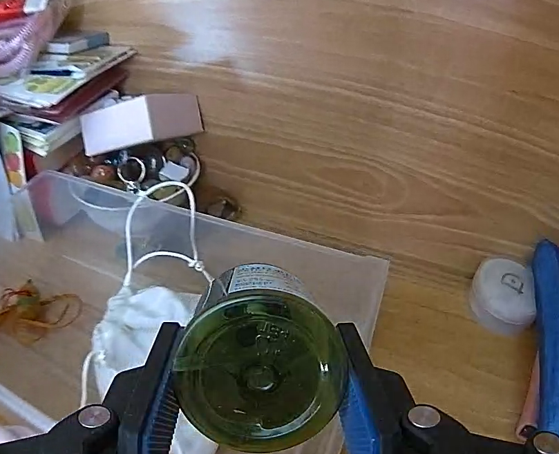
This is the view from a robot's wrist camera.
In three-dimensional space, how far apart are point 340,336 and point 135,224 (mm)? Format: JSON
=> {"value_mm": 219}
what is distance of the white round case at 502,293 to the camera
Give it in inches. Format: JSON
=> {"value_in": 11.7}
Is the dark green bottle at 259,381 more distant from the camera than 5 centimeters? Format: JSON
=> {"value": true}
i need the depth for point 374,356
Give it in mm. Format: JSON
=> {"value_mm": 280}
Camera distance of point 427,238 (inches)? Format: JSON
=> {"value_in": 13.6}
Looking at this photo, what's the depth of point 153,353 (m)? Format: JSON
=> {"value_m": 0.096}
